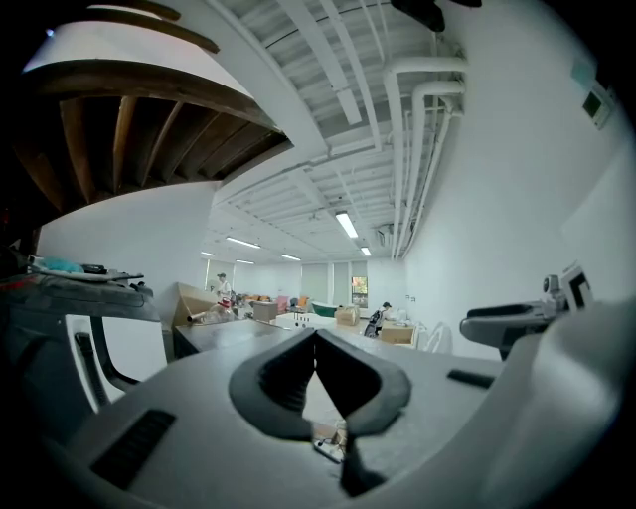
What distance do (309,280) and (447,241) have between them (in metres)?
5.33

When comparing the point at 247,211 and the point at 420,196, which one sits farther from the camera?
the point at 247,211

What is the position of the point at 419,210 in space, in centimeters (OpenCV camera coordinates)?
(152.4, -65.9, 191.0)

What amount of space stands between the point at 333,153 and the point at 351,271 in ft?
16.72

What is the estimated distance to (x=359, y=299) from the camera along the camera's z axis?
18.375 ft

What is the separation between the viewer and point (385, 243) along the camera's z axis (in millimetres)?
4076

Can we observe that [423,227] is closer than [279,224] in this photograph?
Yes

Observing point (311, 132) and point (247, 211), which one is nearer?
point (311, 132)

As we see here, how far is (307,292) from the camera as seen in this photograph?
20.382 ft

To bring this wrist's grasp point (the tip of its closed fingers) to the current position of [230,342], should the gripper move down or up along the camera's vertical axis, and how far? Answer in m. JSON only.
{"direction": "down", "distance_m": 0.375}

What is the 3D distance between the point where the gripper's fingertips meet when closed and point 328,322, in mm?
3711

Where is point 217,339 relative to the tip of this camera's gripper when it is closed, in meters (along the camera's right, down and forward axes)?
(-0.512, 0.377, 0.511)

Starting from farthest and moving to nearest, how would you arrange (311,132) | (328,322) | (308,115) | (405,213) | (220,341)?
(328,322) → (405,213) → (311,132) → (308,115) → (220,341)

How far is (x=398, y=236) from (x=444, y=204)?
2.03m

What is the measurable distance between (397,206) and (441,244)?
783 mm

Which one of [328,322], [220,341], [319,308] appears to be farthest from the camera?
[319,308]

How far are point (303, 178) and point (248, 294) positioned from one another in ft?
18.62

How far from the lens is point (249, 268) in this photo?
6328 millimetres

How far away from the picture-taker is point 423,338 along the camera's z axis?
1.85m

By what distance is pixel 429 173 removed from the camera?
1.19 meters

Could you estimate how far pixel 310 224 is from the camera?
3493mm

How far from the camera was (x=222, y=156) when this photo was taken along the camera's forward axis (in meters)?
1.23

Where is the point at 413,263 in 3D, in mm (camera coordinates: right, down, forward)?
(2569, 239, 3548)

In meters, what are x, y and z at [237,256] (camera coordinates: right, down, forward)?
(-3.207, 0.085, 5.653)

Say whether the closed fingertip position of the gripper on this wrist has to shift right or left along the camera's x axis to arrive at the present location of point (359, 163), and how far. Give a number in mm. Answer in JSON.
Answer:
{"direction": "right", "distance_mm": 512}

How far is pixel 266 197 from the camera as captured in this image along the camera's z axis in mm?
2407

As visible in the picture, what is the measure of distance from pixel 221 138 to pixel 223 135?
0.122ft
